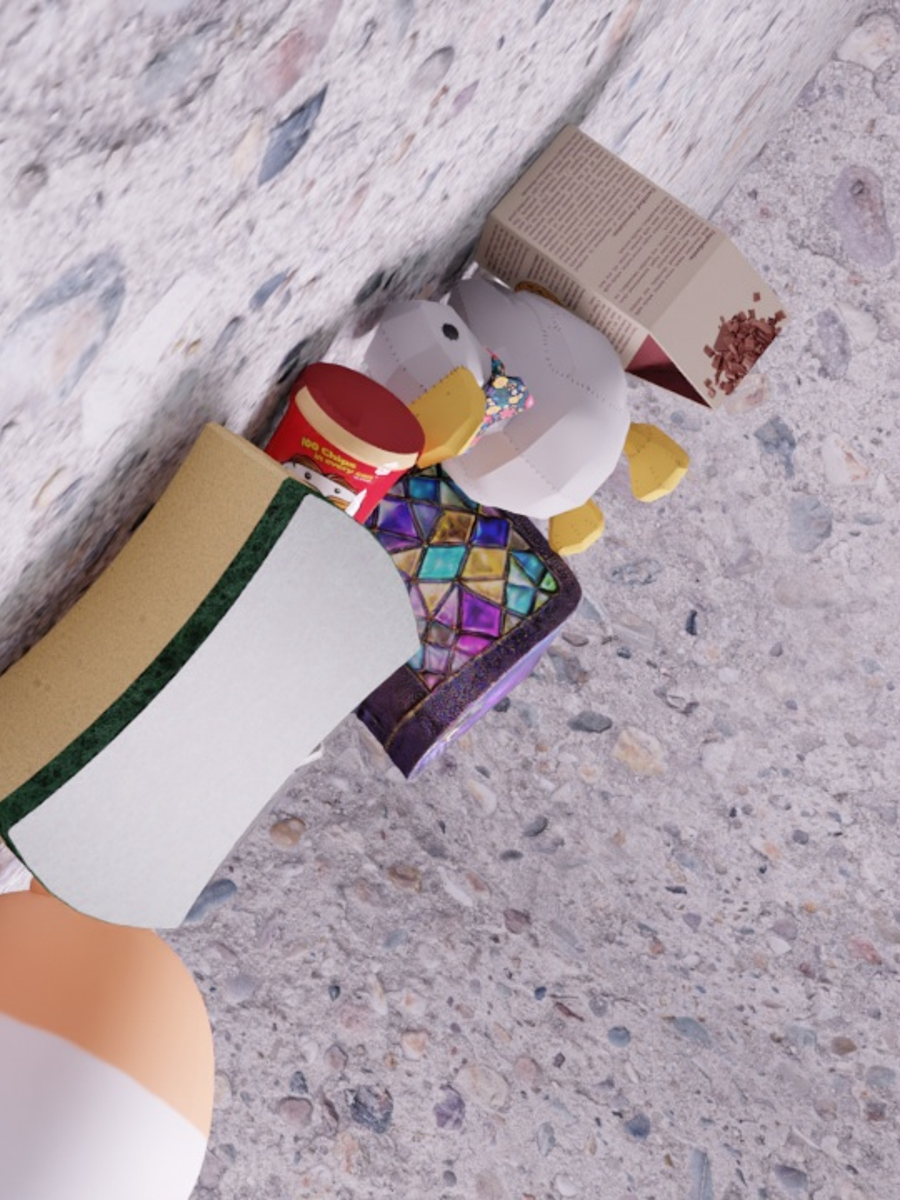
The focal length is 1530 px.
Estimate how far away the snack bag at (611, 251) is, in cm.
108.3
